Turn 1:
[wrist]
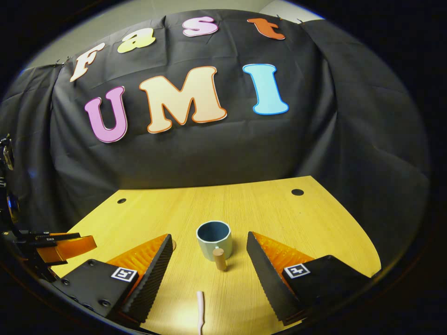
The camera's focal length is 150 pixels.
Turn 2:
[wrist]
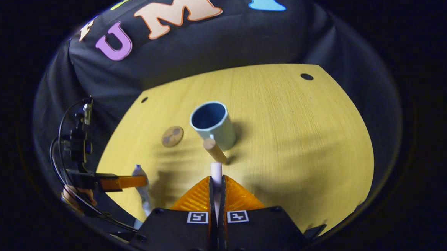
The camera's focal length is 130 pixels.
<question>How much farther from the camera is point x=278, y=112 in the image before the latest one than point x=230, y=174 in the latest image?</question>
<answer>0.402 m</answer>
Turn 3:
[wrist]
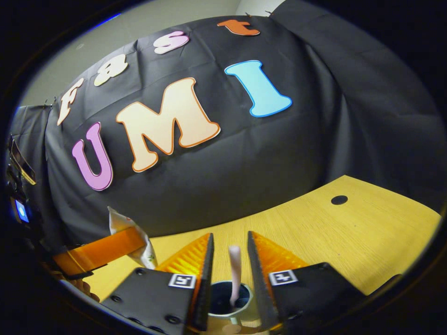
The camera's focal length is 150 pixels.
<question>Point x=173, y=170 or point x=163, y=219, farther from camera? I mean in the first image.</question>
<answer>point x=173, y=170</answer>
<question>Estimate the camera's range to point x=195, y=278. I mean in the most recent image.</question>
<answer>around 0.059 m</answer>
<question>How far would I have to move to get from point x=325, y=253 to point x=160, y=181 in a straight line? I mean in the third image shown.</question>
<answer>around 0.563 m</answer>
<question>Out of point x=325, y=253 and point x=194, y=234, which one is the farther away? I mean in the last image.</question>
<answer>point x=194, y=234</answer>
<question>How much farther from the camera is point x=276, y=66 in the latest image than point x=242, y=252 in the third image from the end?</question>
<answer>0.166 m</answer>
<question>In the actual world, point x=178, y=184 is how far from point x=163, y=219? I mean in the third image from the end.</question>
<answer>around 0.288 m</answer>
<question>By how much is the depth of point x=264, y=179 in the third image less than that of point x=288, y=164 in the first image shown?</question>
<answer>0.216 m</answer>
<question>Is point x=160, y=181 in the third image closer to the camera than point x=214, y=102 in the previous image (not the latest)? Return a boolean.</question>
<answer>false</answer>
